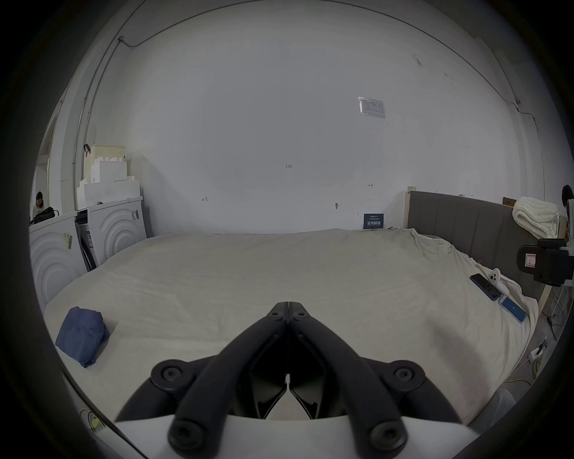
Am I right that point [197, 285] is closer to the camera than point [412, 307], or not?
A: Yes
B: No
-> B
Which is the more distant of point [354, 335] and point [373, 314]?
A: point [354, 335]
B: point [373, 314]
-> B
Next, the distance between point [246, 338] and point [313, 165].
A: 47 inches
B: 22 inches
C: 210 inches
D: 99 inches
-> A
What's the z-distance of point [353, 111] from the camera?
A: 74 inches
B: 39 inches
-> B
